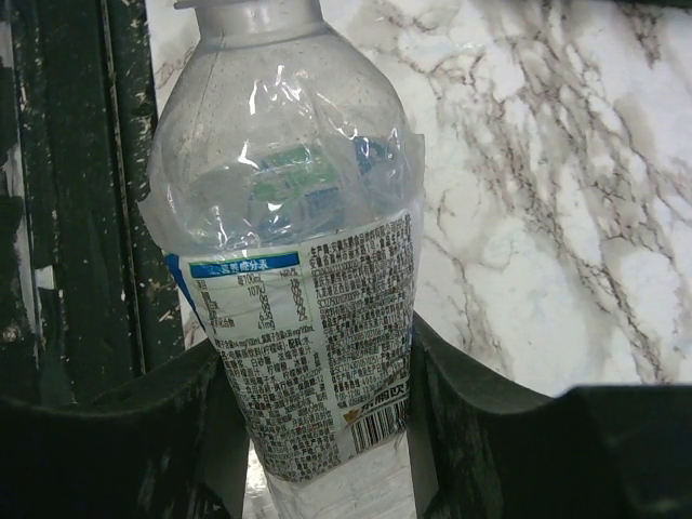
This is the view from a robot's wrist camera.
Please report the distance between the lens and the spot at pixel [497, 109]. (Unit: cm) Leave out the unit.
31.7
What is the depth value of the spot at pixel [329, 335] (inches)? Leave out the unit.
3.5
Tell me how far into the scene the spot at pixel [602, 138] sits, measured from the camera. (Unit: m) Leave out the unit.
0.317
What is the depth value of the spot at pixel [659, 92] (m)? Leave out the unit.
0.323
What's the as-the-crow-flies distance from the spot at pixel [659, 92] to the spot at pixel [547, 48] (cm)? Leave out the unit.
9.2
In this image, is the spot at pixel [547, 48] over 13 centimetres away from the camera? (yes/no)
Yes
